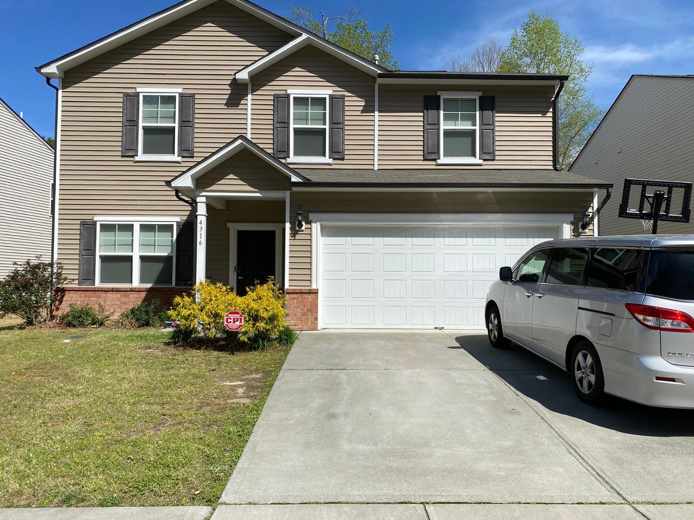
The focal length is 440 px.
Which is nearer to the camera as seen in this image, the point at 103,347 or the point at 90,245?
the point at 103,347

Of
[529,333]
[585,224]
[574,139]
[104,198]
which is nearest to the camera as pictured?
[529,333]

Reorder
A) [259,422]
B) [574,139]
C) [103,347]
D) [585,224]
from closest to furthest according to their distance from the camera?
[259,422], [103,347], [585,224], [574,139]

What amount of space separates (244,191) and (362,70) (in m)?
4.57

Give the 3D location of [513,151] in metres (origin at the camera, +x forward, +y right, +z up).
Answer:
(11.14, 4.19, 2.72)

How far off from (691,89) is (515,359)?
12446mm

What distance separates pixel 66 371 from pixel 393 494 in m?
5.26

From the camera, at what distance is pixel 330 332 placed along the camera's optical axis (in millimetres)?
9086

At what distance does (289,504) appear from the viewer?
3029 millimetres

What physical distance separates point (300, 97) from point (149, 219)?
4856mm

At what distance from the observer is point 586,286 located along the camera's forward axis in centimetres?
493

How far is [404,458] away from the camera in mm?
3709

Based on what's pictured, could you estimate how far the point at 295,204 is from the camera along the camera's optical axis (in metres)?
9.50

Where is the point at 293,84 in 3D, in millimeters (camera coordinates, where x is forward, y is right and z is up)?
(11148, -1339, 4416)

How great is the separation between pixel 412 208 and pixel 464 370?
4.24m

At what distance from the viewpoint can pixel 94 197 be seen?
11070 millimetres

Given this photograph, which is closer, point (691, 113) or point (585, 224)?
point (585, 224)

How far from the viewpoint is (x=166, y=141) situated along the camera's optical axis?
36.6 feet

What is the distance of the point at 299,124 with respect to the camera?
36.3 ft

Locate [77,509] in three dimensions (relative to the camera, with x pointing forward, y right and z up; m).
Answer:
(2.94, -1.79, -1.65)

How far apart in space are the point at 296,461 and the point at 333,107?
9179 millimetres

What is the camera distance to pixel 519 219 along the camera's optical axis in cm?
954

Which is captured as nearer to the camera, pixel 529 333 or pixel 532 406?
pixel 532 406
